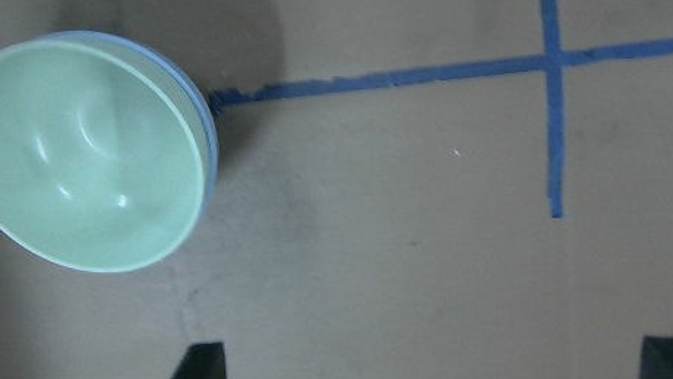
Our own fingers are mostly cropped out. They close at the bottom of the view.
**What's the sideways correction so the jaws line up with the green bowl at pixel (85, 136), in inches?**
7.6in left

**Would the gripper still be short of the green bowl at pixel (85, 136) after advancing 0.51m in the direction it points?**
nope

